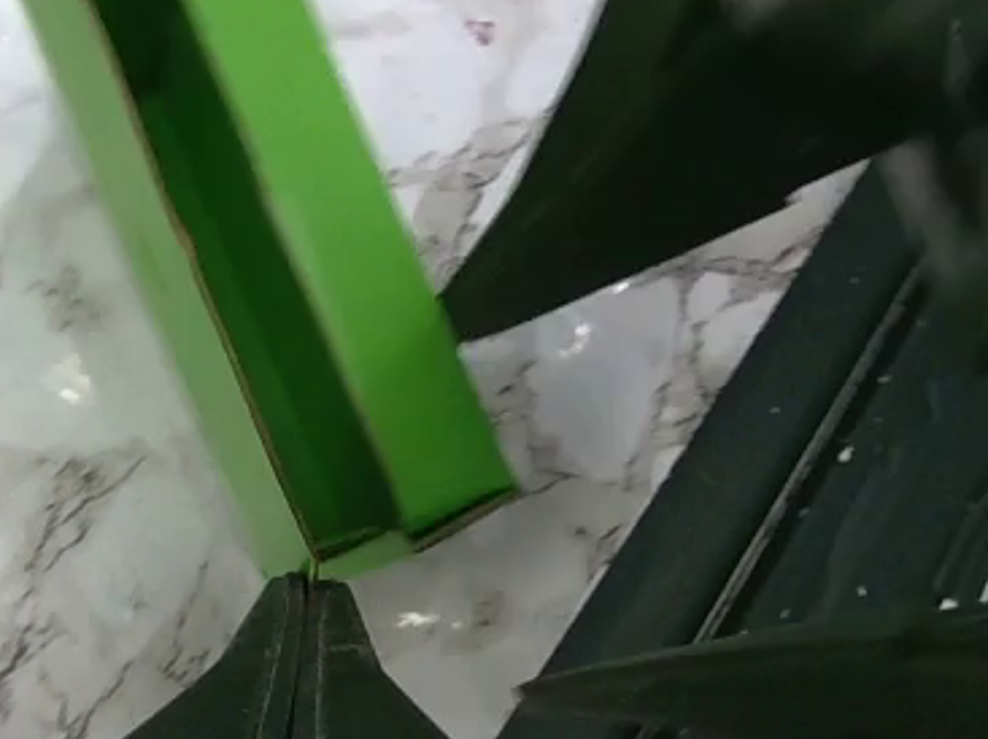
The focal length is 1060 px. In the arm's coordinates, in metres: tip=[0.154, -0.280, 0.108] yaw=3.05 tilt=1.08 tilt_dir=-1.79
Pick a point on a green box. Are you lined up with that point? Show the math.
Green box: pixel (260, 152)
Going straight down, the gripper lands at: (230, 635)
Gap right in the picture: about -0.007 m (measured in the arm's xy plane; from this camera angle, the point appears right of the landing spot)
Gap up in the picture: about 0.071 m
Picture right, in the arm's axes = (cos(yaw), sin(yaw)) = (cos(3.05), sin(3.05)) = (-0.996, 0.091)
Picture up, in the arm's axes = (-sin(yaw), cos(yaw)) = (-0.091, -0.996)
Move = gap right * picture right + gap up * picture up = -0.007 * (-0.996, 0.091) + 0.071 * (-0.091, -0.996) = (0.001, -0.071) m
Target = tip + move = (0.154, -0.280) + (0.001, -0.071) = (0.155, -0.351) m
Distance to move = sqrt(0.001^2 + (-0.071)^2) = 0.071 m
Lined up (within 0.02 m)? 0.071 >= 0.02, so no
